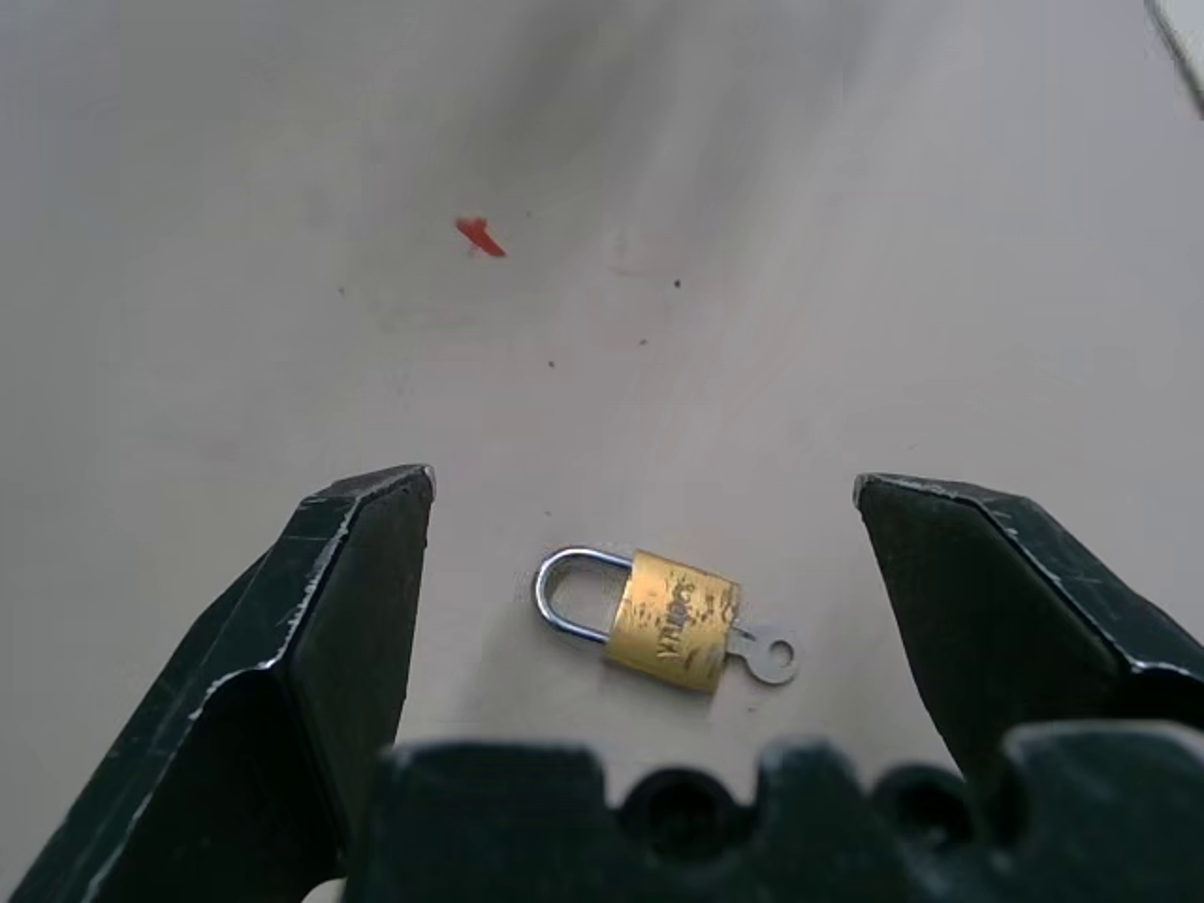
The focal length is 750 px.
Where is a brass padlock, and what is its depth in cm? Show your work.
Location: (663, 616)
Endpoints: (537, 577), (794, 663)
Size in the image = sqrt((794 - 537)^2 + (663 - 577)^2) = 271 px
Real size: about 5.5 cm
Depth = focal length * real size / size in the image = 750 * 5.5 / 271 = 15.2 cm
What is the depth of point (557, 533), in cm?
15.8
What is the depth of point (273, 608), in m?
0.06
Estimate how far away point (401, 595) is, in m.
0.09
